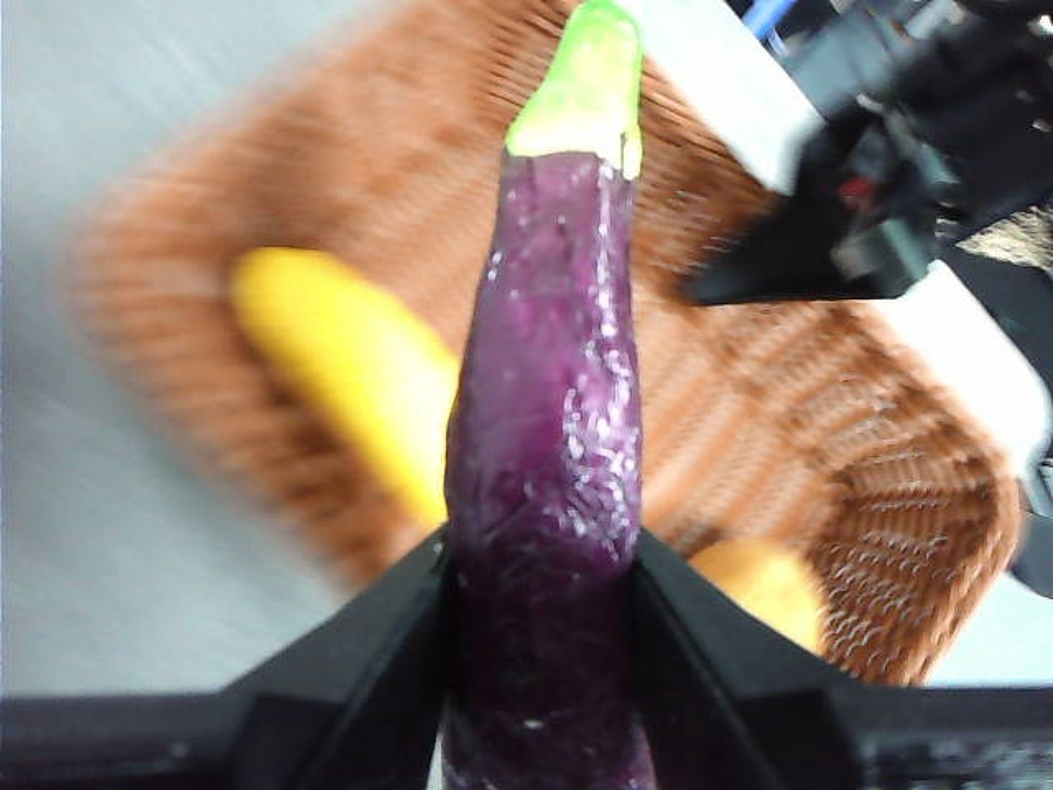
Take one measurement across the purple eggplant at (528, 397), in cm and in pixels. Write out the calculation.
Actual size ≈ 2.4 cm
Edges: (456, 399), (639, 394)
Size in pixels = √((639 − 456)² + (399 − 394)²) = 183 px
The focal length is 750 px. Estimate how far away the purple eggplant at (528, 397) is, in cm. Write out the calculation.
Distance = focal length × actual size ÷ size in pixels = 750 × 2.4 ÷ 183 = 9.8 cm
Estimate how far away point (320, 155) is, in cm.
30.9
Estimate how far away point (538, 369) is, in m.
0.10
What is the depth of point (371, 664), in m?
0.07
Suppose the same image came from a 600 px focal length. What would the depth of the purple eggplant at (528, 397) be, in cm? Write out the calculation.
Distance = focal length × actual size ÷ size in pixels = 600 × 2.4 ÷ 183 = 7.9 cm
